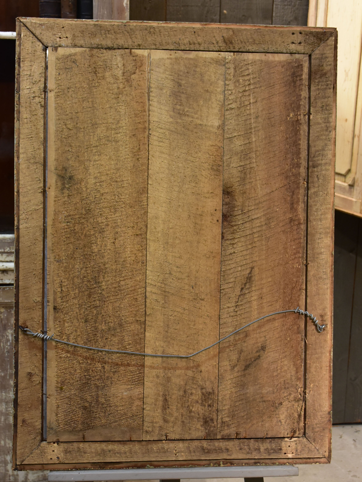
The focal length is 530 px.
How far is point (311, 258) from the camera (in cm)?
110.1
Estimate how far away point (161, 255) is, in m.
1.09
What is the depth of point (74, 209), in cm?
107.3
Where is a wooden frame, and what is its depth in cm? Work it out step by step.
Pixel: (34, 241)
Edge pixels: (165, 463), (172, 25)
Size in the image = sqrt((172 - 165)^2 + (463 - 25)^2) = 438 px
Physical size: about 88.9 cm
Distance from the camera = focal length * physical size / size in the image = 530 * 88.9 / 438 = 107.6 cm
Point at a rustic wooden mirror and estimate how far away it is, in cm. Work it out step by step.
Pixel: (172, 244)
Edge pixels: (169, 463), (176, 25)
Size in the image = sqrt((176 - 169)^2 + (463 - 25)^2) = 438 px
Physical size: about 89.1 cm
Distance from the camera = focal length * physical size / size in the image = 530 * 89.1 / 438 = 107.8 cm
